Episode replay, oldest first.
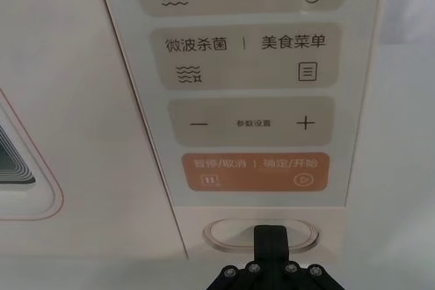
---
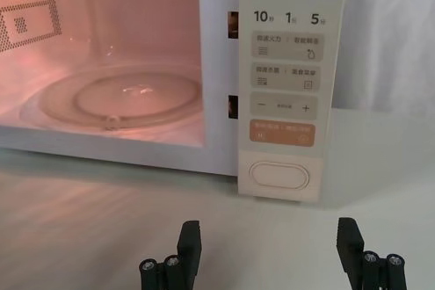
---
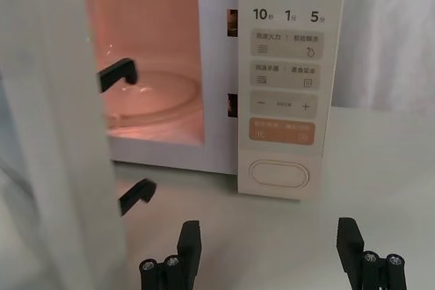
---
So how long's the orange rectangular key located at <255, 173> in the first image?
0.058 meters
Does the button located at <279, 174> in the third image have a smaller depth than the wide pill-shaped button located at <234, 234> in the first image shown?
No
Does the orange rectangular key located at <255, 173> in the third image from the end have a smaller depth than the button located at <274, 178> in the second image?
Yes
